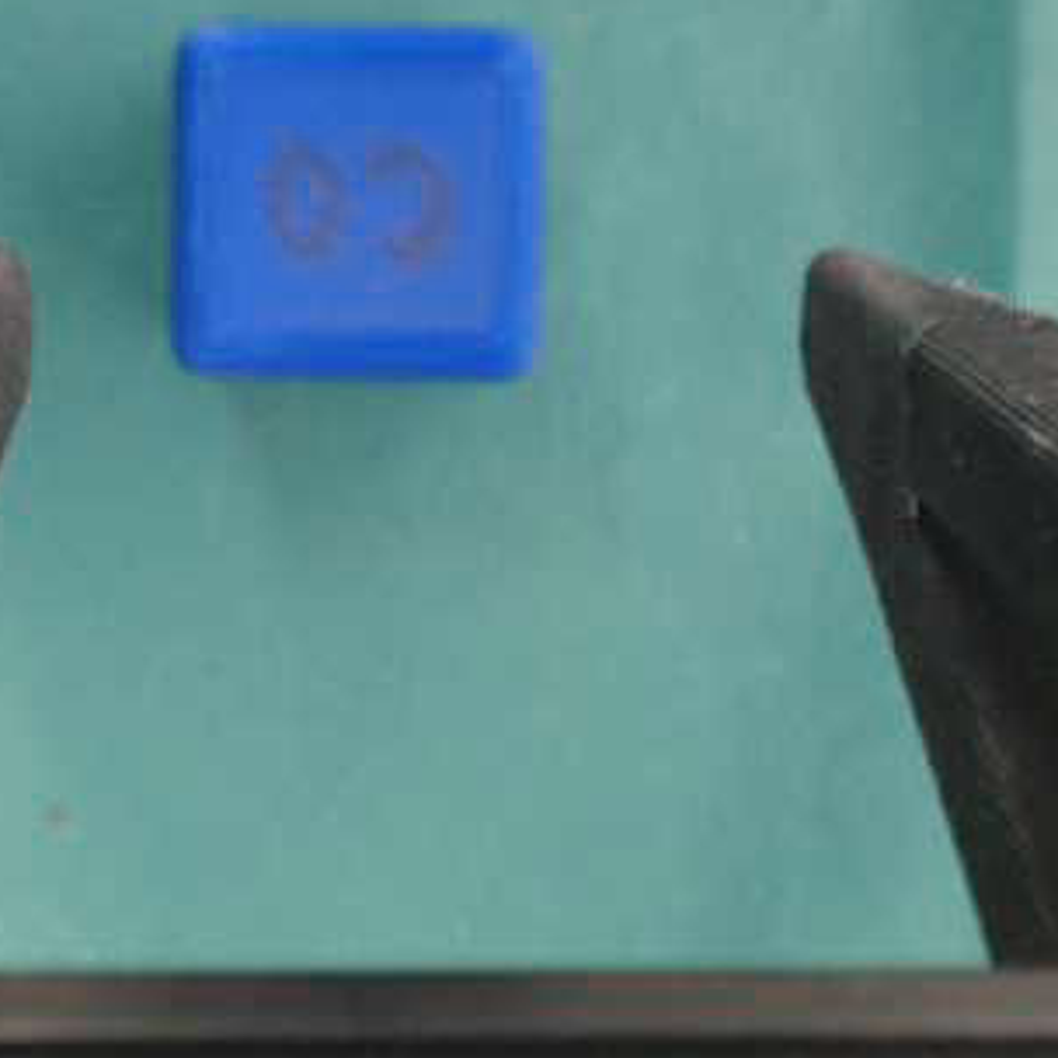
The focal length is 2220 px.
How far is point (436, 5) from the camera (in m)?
0.28
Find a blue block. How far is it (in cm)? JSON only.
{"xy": [356, 196], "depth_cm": 24.0}
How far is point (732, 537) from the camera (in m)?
0.28
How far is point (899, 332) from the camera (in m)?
0.14
